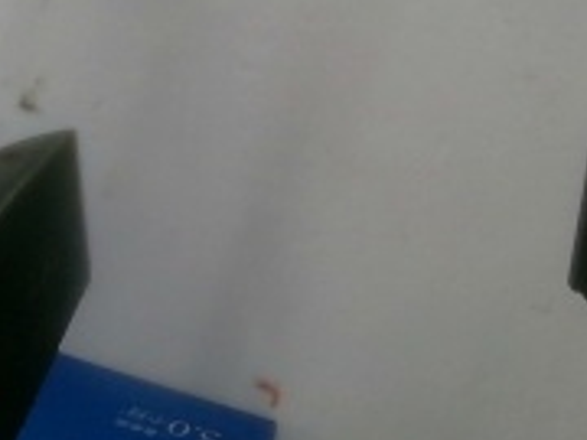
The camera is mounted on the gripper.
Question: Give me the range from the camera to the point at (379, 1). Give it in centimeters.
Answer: 23.9

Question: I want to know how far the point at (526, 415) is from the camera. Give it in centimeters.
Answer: 26.3

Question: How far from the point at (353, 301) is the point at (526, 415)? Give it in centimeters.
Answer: 7.4

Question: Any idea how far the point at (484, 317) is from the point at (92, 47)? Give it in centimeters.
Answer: 16.8

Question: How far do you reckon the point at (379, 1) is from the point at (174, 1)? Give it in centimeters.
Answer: 7.1

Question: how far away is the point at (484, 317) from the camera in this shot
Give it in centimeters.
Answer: 25.7

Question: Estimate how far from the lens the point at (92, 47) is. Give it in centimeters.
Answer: 24.3

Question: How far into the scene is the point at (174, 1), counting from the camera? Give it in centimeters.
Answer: 24.0

